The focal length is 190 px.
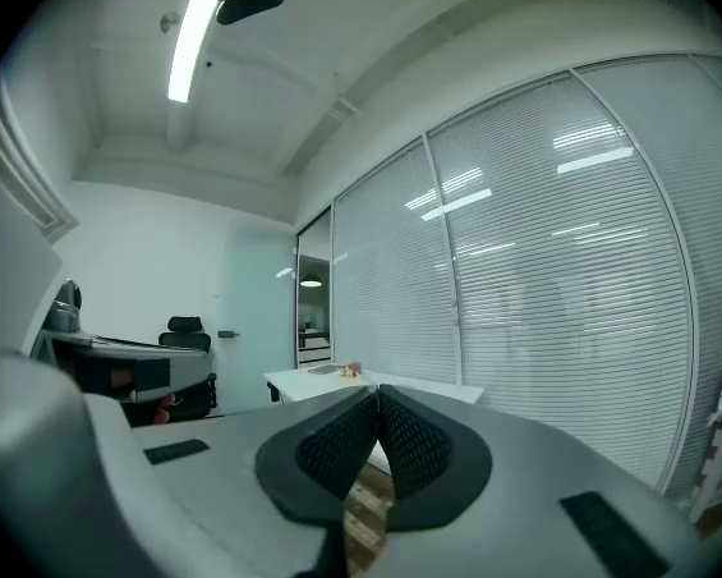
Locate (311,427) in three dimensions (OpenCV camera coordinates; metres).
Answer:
(-0.020, 0.053, 0.064)

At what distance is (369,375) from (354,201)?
1.528 meters

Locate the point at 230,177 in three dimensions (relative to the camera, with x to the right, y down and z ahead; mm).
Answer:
(-1915, -1606, 2318)

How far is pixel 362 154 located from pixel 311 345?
2.482 metres

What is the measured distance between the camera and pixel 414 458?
6.7 centimetres

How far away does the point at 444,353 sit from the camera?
95.4 cm

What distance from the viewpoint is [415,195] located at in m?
1.216

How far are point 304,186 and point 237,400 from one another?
3.097m

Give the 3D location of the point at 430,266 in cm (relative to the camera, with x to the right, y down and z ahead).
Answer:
(40.5, -13.4, 108.4)

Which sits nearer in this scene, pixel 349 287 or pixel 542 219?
pixel 542 219

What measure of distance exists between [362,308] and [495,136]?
1.473m

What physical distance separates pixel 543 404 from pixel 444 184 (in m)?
1.278

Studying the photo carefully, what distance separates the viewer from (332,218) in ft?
6.552

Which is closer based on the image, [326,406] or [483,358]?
[326,406]

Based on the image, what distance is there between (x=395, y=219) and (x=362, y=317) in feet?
2.571

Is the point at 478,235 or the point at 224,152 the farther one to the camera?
the point at 224,152

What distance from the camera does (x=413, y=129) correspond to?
1272 mm

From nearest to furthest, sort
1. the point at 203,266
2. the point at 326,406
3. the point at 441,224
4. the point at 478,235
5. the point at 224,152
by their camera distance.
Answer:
the point at 326,406
the point at 478,235
the point at 441,224
the point at 203,266
the point at 224,152

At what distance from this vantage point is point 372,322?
4.577 ft

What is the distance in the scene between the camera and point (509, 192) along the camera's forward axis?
0.743 meters

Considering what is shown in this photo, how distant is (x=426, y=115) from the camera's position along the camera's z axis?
46.49 inches

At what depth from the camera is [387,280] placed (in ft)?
4.358

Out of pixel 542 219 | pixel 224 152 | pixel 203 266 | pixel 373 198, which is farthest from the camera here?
pixel 224 152
